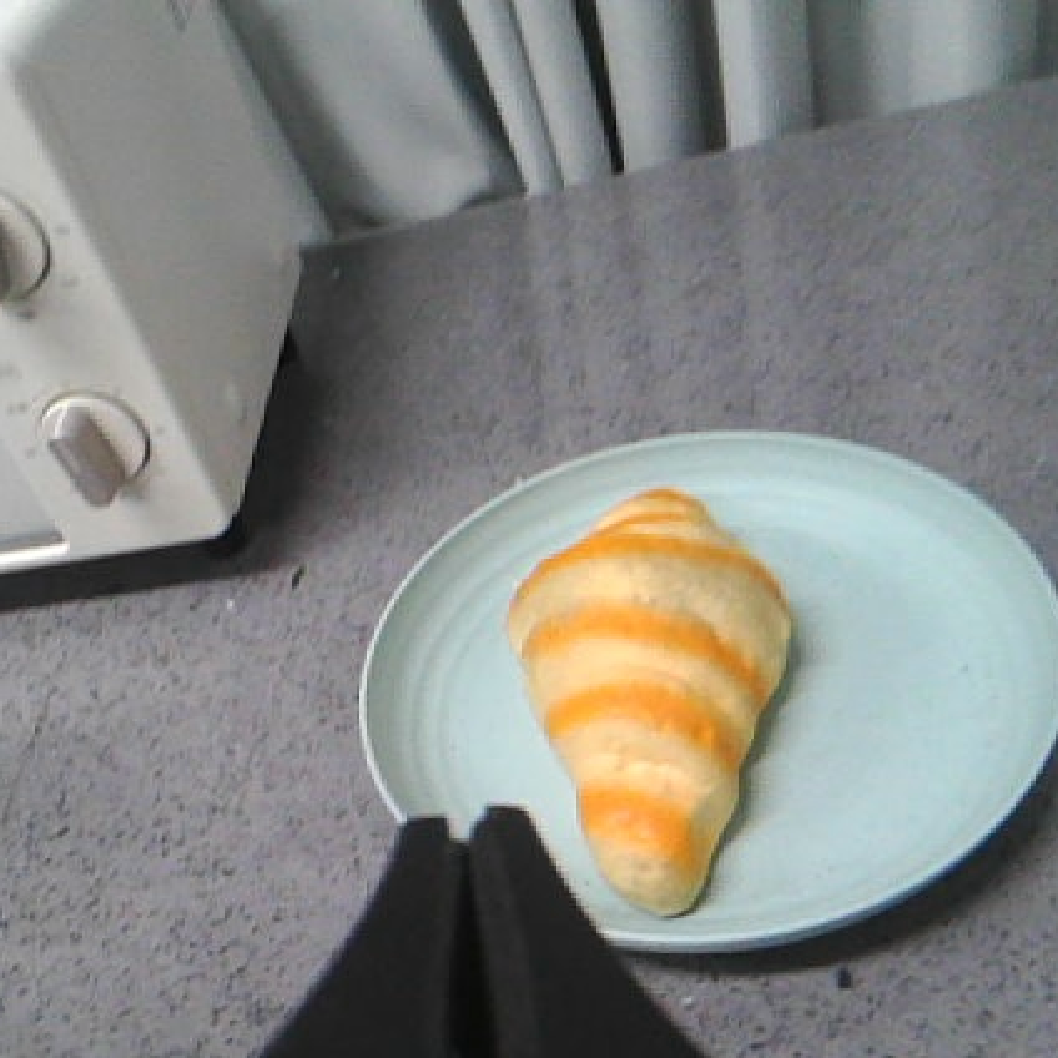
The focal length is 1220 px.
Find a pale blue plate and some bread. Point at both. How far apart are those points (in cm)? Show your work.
Pale blue plate: at (914, 717), depth ~ 34.6 cm
Bread: at (650, 635), depth ~ 33.7 cm
Gap across the image ~ 7.9 cm
Depth gap = 34.6 - 33.7 = 0.9 cm
Distance = sqrt(gap across the image**2 + depth gap**2) = sqrt(7.9**2 + 0.9**2) = 8.0 cm
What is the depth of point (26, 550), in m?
0.460
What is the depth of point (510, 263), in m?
0.624
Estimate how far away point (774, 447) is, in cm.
41.9
